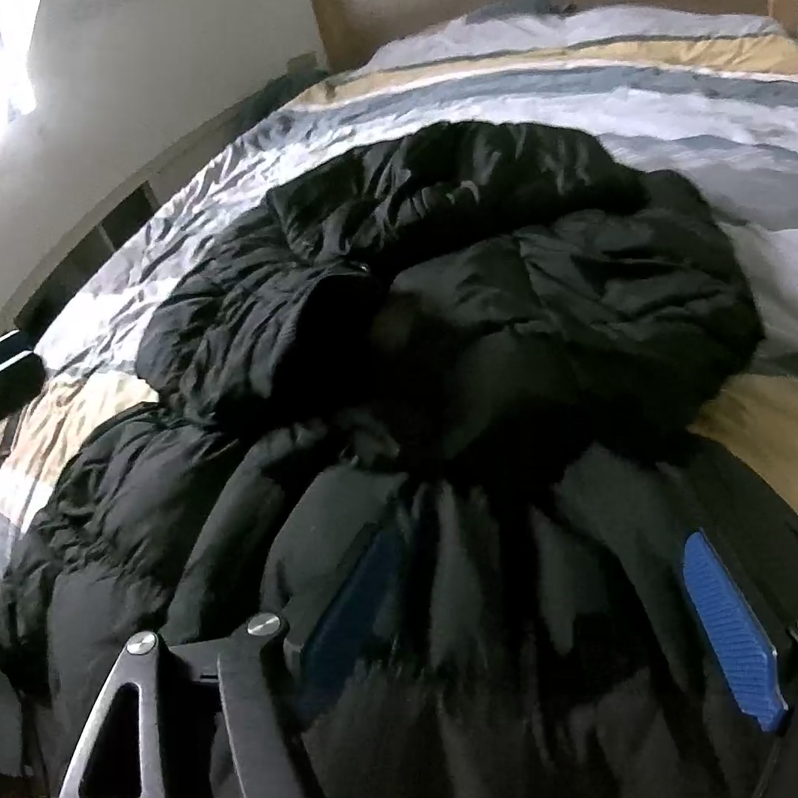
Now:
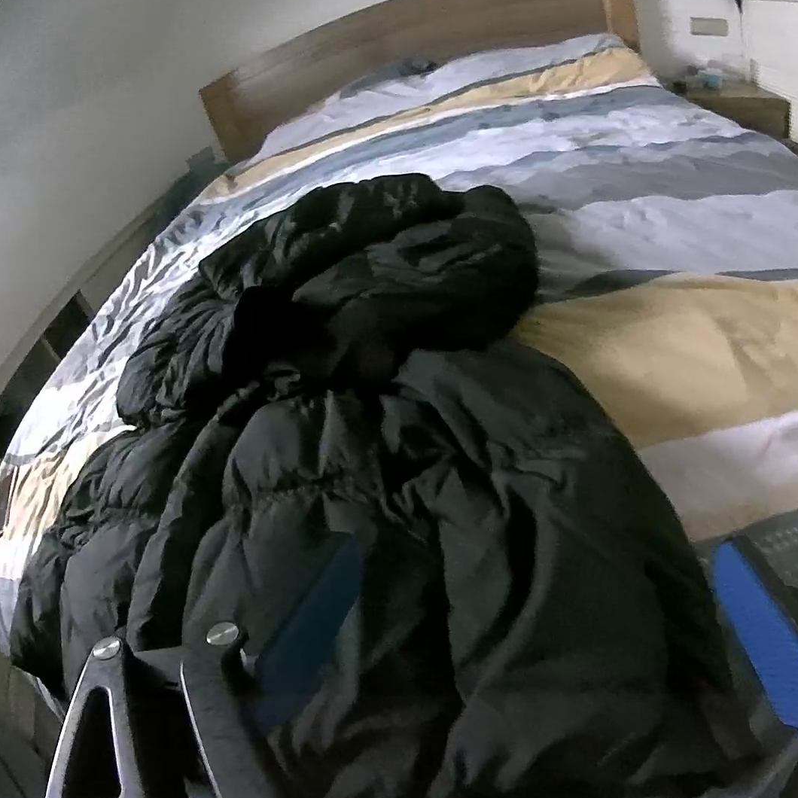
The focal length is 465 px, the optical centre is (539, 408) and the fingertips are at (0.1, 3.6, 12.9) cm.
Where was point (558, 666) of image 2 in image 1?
out of view
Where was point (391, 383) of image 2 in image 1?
[547, 490]
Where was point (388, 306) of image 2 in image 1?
[562, 362]
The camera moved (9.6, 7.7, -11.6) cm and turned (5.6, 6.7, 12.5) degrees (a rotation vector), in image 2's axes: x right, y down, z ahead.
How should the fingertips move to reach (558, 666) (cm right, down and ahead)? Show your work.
In image 1: out of view, so can't triangulate
Depth ≈ 16.3 cm
Right of the camera ≈ 0.8 cm
Down from the camera ≈ 10.2 cm
From the fingertips = (right, down, depth) − fingertips = (0.8, 10.2, 16.3) − (0.1, 3.6, 12.9) = (0.7, 6.6, 3.4) cm
Between the fingers? no
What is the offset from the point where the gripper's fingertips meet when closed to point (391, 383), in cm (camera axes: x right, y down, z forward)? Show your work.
In image 1: (547, 490)
Lens distortion: small
Corrected for the turn = (547, 490) rotated by (-5.6, -6.7, -12.5) degrees = (516, 540)
Parallax in y = 540 − 383 = 157 px
Pixels from centre = 540 − 408 = 132 px
Depth = (focal length × move down − pixels from centre × move ahead) / parallax = (465 × 7.7 − 132 × (-11.6)) / 157 = (3580.5 − (-1531.2)) / 157 = 5111.7 / 157 = 32.6 cm
Right of the camera ≈ -10.7 cm
Down from the camera ≈ -1.8 cm
From the fingertips = (right, down, depth) − fingertips = (-10.7, -1.8, 32.6) − (0.1, 3.6, 12.9) = (-10.8, -5.4, 19.7) cm
Between the fingers? no
